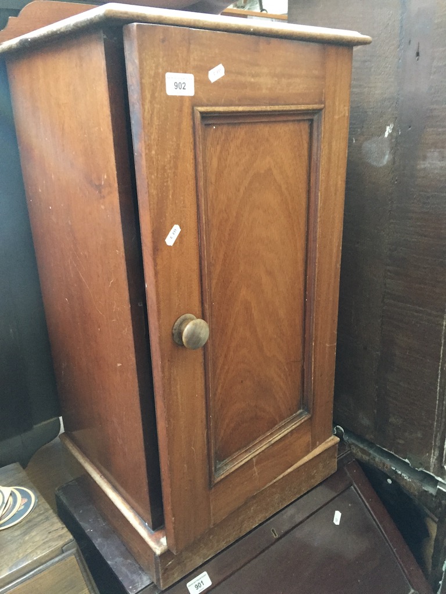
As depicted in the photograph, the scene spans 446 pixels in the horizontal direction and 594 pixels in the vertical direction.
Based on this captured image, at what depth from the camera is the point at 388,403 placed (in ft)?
3.83

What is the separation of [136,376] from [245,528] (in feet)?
1.48

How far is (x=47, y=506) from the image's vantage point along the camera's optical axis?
936 mm

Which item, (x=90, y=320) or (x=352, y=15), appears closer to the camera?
(x=90, y=320)

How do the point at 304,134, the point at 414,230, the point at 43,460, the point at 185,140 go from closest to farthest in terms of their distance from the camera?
the point at 185,140
the point at 304,134
the point at 414,230
the point at 43,460

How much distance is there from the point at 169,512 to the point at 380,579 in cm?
57

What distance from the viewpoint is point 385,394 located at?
3.83 feet

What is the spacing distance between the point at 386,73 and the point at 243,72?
1.40 feet

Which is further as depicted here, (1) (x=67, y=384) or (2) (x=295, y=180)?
(1) (x=67, y=384)

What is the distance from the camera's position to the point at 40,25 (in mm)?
858

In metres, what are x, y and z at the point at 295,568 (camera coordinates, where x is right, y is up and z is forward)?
(0.15, -0.57, 1.01)

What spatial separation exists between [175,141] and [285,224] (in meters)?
0.29

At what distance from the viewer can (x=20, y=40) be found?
0.74 meters

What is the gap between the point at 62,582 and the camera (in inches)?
33.0

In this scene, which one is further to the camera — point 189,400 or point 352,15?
point 352,15

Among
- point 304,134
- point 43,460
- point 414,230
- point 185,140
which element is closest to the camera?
point 185,140

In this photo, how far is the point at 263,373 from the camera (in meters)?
0.91

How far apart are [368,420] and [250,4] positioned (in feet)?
5.25

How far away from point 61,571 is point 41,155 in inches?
28.4

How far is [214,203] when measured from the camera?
0.73 meters

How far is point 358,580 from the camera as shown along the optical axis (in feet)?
3.42

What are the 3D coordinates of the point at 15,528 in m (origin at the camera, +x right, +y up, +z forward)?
(-0.38, -0.42, 0.89)

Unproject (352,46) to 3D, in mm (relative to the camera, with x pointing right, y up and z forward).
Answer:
(225, 436, 841)
